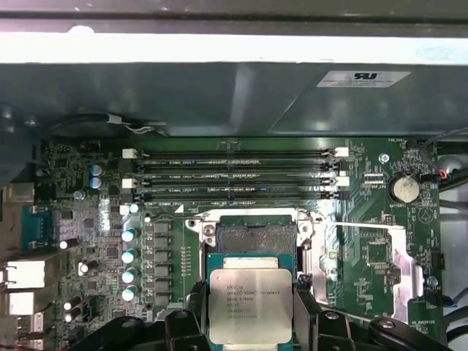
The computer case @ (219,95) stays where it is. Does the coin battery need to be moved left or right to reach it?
Left.
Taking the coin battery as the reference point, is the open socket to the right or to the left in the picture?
Left.
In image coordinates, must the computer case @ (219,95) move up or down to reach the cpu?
Down.
